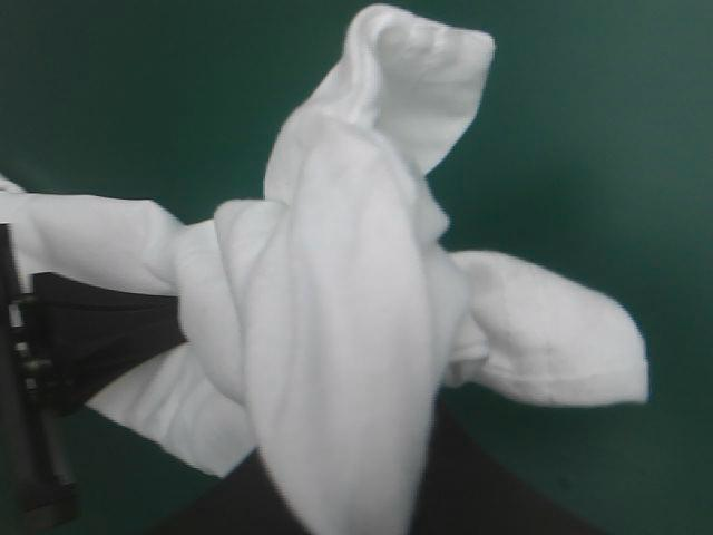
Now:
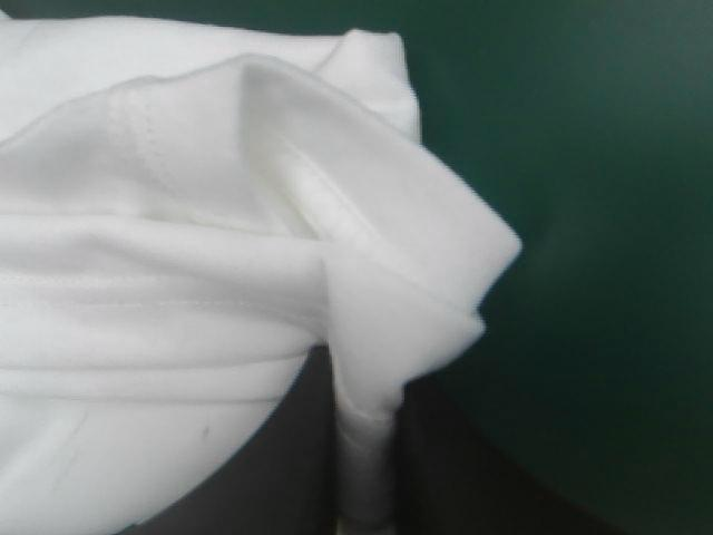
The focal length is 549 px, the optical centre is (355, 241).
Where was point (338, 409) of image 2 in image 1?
on the gripper
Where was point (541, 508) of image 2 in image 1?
on the gripper
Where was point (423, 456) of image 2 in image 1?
on the gripper
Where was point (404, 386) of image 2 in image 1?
on the gripper
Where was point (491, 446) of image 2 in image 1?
on the gripper
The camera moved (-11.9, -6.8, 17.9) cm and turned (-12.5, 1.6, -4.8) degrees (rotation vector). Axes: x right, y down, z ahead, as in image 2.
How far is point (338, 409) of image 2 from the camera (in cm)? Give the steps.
Same point in image 1: it moves with the camera, so can't triangulate
Estimated depth ≈ 9.7 cm
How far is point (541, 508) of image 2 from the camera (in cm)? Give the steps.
Same point in image 1: it moves with the camera, so can't triangulate
Estimated depth ≈ 6.3 cm
